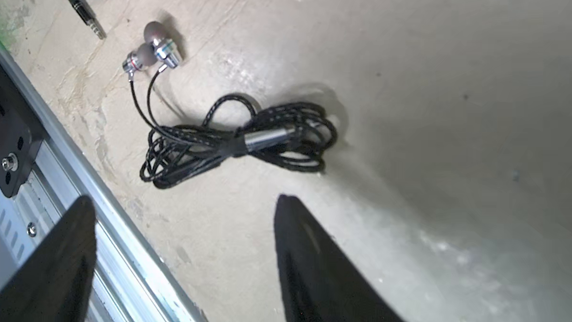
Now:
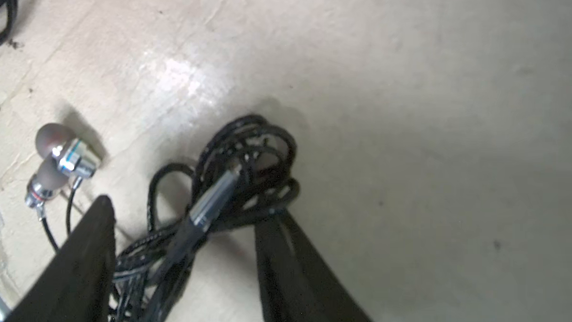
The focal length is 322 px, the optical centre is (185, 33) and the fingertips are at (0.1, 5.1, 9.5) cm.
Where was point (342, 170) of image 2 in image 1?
[350, 52]
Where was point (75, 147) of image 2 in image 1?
[169, 44]
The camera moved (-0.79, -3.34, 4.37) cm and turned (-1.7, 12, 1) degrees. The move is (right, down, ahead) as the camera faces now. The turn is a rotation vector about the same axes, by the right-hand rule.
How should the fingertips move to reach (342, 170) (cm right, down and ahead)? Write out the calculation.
Match in image 1: (350, 52)
Lens distortion: small
With the camera's turn undone = (350, 52) rotated by (1.7, -12, -1) degrees = (272, 39)
Disparity in y = 39 - 170 = -131 px
Pixels from centre = 39 - 33 = 6 px
Depth = (focal length * move down - pixels from centre * move ahead) / disparity = (322 * (-3.34) - 6 * 4.37) / (-131) = (-1075.48 - 26.22) / (-131) = -1101.7 / (-131) = 8.4 cm
Right of the camera ≈ 4.1 cm
Down from the camera ≈ 3.4 cm
From the fingertips = (right, down, depth) - fingertips = (4.1, 3.4, 8.4) - (0.1, 5.1, 9.5) = (4.0, -1.7, -1.1) cm
If I closed now, would that point be between the fingertips? no
